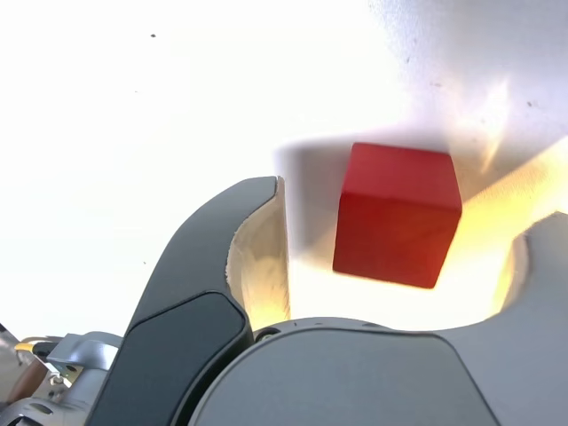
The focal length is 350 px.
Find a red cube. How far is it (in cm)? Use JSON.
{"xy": [401, 201], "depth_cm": 11.1}
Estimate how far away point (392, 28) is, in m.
0.12
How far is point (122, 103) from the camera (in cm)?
16.9
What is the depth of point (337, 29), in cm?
12.4
